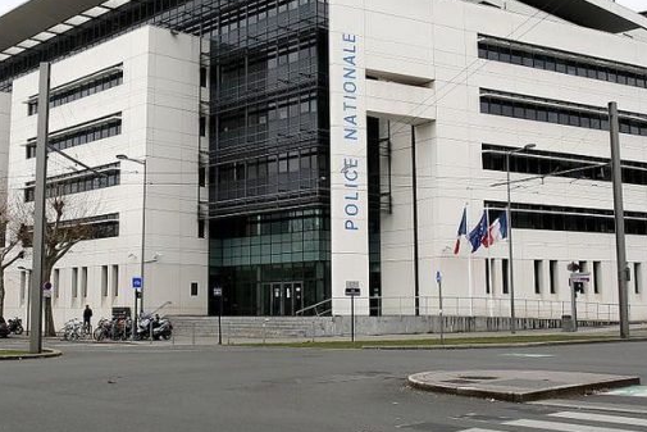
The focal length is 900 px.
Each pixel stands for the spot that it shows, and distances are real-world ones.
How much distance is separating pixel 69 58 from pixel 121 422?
2063 inches

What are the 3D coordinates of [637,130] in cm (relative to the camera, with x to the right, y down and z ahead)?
(2078, -573, 5959)

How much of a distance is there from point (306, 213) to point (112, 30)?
23.5 meters

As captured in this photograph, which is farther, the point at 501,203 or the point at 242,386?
the point at 501,203

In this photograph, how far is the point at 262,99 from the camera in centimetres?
5263

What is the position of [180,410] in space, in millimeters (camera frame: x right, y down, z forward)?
(-2069, 2784, 13104)

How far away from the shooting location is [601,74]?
5877cm

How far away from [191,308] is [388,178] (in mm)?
14141

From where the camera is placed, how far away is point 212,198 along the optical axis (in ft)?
184

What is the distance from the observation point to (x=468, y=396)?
48.3 feet

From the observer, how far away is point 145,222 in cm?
5200

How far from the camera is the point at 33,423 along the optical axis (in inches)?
465

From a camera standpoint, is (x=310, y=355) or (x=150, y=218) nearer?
(x=310, y=355)

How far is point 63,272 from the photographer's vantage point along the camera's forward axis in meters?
58.9

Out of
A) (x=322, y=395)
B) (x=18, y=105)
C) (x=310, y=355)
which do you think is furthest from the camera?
(x=18, y=105)

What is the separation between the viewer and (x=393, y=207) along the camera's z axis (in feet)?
170

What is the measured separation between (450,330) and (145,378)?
95.3ft

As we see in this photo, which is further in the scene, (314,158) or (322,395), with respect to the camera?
(314,158)

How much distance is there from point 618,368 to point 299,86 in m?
33.0

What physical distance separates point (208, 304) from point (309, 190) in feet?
36.0

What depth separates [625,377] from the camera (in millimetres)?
16392

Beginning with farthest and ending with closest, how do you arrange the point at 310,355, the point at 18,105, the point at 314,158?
the point at 18,105
the point at 314,158
the point at 310,355

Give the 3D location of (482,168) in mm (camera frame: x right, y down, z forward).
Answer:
(9120, -2765, 51677)
